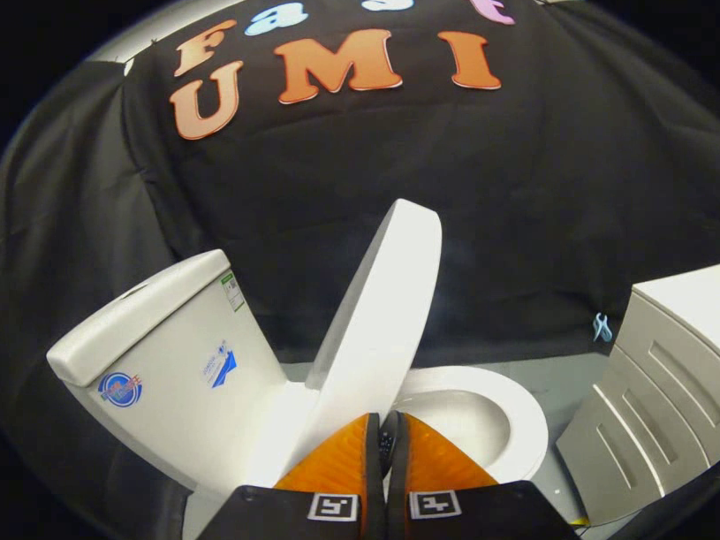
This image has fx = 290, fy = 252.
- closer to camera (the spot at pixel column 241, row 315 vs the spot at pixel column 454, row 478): the spot at pixel column 454, row 478
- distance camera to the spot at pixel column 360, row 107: 78.2 cm
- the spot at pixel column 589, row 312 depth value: 92.9 cm
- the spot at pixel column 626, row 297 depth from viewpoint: 85.1 cm
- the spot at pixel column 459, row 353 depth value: 109.1 cm
